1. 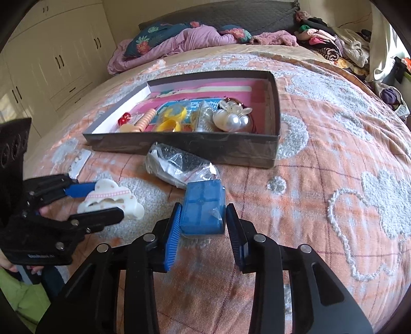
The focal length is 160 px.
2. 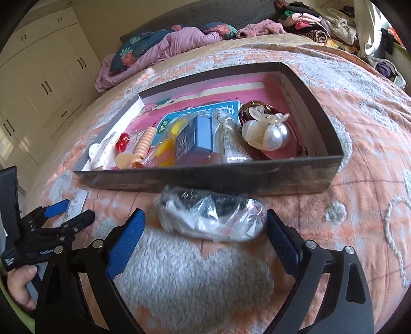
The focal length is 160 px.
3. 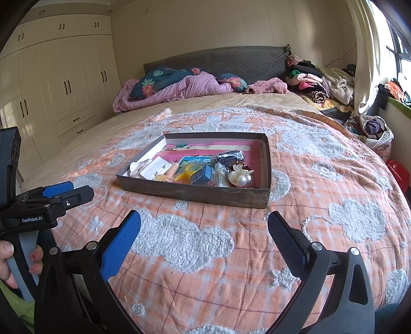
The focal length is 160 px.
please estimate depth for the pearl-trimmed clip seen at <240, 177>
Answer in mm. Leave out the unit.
249
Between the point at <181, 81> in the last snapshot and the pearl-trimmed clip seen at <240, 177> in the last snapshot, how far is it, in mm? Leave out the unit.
1511
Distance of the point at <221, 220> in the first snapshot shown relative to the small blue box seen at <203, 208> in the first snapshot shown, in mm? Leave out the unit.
15
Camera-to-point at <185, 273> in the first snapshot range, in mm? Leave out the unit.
101
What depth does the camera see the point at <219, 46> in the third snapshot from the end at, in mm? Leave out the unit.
992
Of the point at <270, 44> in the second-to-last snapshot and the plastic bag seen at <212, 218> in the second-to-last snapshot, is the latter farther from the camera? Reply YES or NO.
NO
